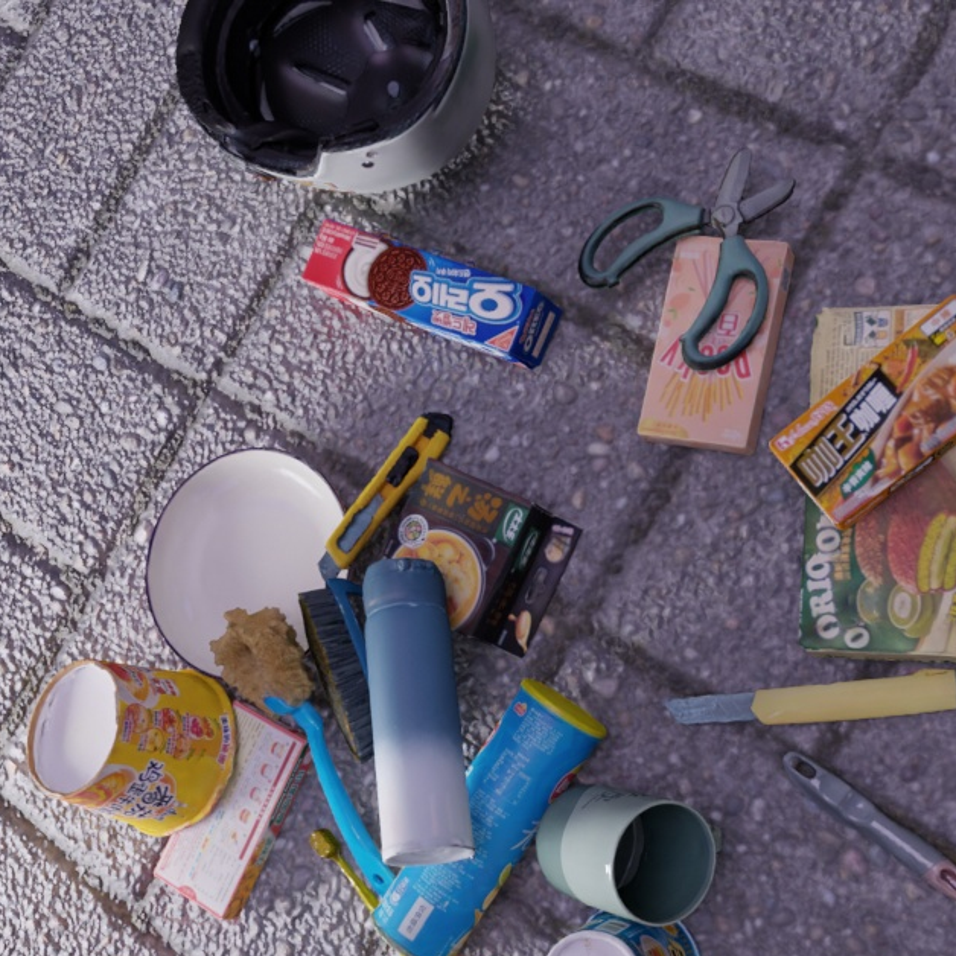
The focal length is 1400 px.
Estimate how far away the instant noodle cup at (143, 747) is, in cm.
109.8
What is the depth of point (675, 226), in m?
1.021
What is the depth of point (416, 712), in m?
0.954
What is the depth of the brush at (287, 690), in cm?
105.9
